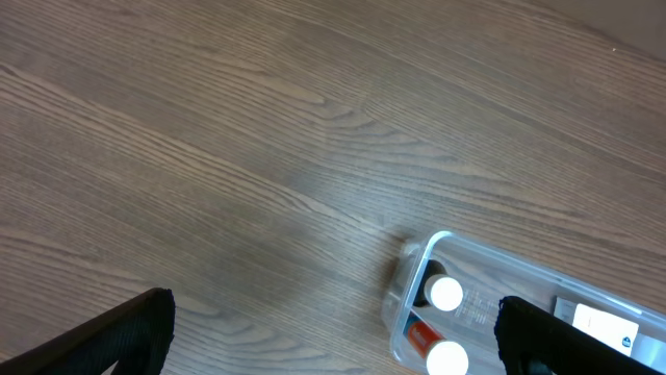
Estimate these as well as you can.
**the camera and the spot at pixel 238,234 more than 70 cm apart? (yes/no)**
No.

**Which one's further back, the spot at pixel 506,30 or the spot at pixel 185,292?**
That would be the spot at pixel 506,30.

**What's the length of the vector from the spot at pixel 506,30 to the spot at pixel 185,292?**
Approximately 53.2 cm.

**What's the distance to the spot at pixel 296,259 from the camera position?**
Approximately 40.2 cm.

**Depth estimate for the spot at pixel 75,238, please.**
The spot at pixel 75,238 sits about 38.0 cm away.

